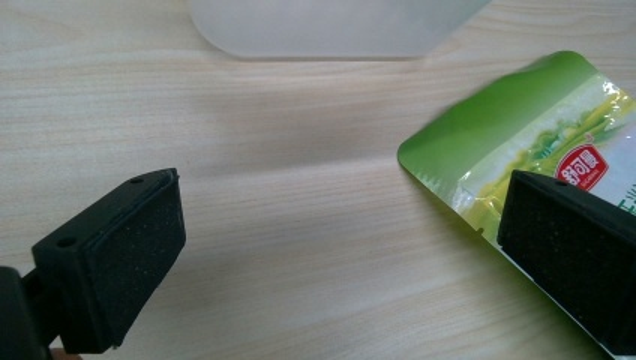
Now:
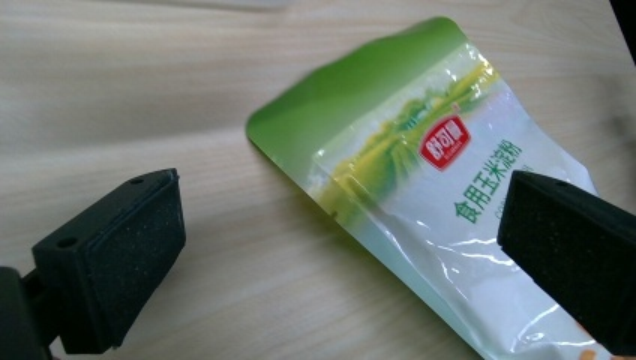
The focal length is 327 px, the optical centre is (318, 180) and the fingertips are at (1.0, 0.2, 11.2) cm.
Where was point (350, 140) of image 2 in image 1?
[490, 166]
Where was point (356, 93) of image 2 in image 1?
[492, 125]
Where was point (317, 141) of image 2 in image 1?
[460, 167]
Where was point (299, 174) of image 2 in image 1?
[446, 195]
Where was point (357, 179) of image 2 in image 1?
[500, 200]
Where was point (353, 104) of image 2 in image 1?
[490, 135]
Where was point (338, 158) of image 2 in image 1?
[481, 182]
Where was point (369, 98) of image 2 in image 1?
[505, 129]
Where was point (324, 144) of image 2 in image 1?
[467, 170]
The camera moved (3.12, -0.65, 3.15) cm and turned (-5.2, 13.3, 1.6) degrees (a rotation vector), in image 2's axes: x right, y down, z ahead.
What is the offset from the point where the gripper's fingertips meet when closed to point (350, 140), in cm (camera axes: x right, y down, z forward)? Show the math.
In image 1: (490, 166)
Lens distortion: small
With the camera's turn undone = (490, 166) rotated by (5.2, -13.3, -1.6) degrees = (402, 135)
Parallax in x = 402 - 350 = 52 px
Pixels from centre = 402 - 318 = 84 px
Depth = (focal length * move right - pixels from centre * move ahead) / parallax = (327 * 3.12 - 84 * 3.15) / 52 = (1020.24 - 264.6) / 52 = 755.64 / 52 = 14.5 cm
Right of the camera = (x - centre x) * depth / focal length = (350 - 318) * 14.5 / 327 = 1.4 cm
Down from the camera = (y - centre y) * depth / focal length = (140 - 180) * 14.5 / 327 = -1.8 cm
From the fingertips = (right, down, depth) - fingertips = (1.4, -1.8, 14.5) - (1.0, 0.2, 11.2) = (0.4, -2.0, 3.3) cm
Between the fingers? no
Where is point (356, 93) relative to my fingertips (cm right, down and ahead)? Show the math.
In image 1: (492, 125)
Lens distortion: small
With the camera's turn undone = (492, 125) rotated by (5.2, -13.3, -1.6) degrees = (404, 97)
Parallax in x = 404 - 356 = 48 px
Pixels from centre = 404 - 318 = 86 px
Depth = (focal length * move right - pixels from centre * move ahead) / parallax = (327 * 3.12 - 86 * 3.15) / 48 = (1020.24 - 270.9) / 48 = 749.34 / 48 = 15.6 cm
Right of the camera = (x - centre x) * depth / focal length = (356 - 318) * 15.6 / 327 = 1.8 cm
Down from the camera = (y - centre y) * depth / focal length = (93 - 180) * 15.6 / 327 = -4.2 cm
From the fingertips = (right, down, depth) - fingertips = (1.8, -4.2, 15.6) - (1.0, 0.2, 11.2) = (0.8, -4.4, 4.4) cm
Between the fingers? no
